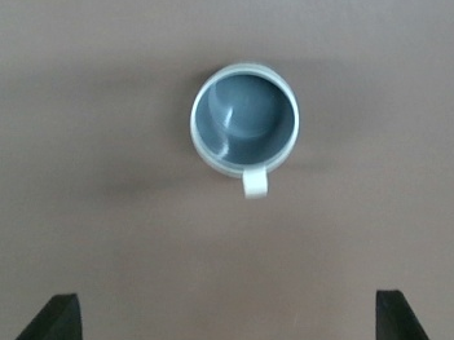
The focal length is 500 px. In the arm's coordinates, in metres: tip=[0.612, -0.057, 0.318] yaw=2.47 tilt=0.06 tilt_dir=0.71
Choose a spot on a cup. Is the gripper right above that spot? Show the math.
Cup: pixel (246, 109)
Where the gripper would land: (250, 124)
Gap right in the image ~ -0.004 m
Gap up in the image ~ 0.015 m
Image right, in the arm's axes = (cos(yaw), sin(yaw)) = (cos(2.47), sin(2.47)) = (-0.783, 0.622)
Image up, in the arm's axes = (-sin(yaw), cos(yaw)) = (-0.622, -0.783)
Move = gap right * image right + gap up * image up = -0.004 * (-0.783, 0.622) + 0.015 * (-0.622, -0.783) = (-0.006, -0.014) m
Goal = tip + move = (0.612, -0.057) + (-0.006, -0.014) = (0.606, -0.071) m
Distance to move = sqrt((-0.006)**2 + (-0.014)**2) = 0.015 m
Lined up (within 0.02 m)? 0.015 < 0.02, so yes
